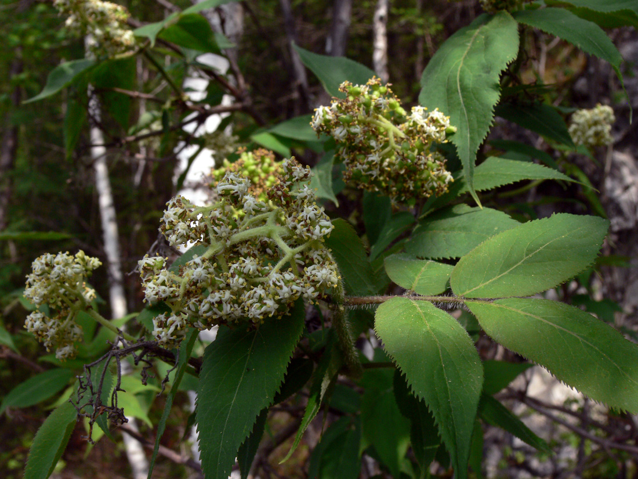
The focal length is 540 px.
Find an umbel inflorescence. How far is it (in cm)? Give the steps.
Position in the image: (241, 256)
Opposite edges: (149, 302), (321, 210)
Size in the image = √((321 - 149)² + (302 - 210)²) = 195 px
Real size ≈ 7.3 cm
Depth = focal length × real size / size in the image = 540 × 7.3 / 195 = 20.2 cm
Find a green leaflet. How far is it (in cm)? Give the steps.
Position in the image: (470, 80)
Opposite edges: (468, 190), (485, 15)
Size in the image = √((485 - 468)² + (190 - 15)²) = 176 px
Real size ≈ 8.1 cm
Depth = focal length × real size / size in the image = 540 × 8.1 / 176 = 24.9 cm
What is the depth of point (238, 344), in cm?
20.1
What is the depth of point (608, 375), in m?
0.171
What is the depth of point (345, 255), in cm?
22.9
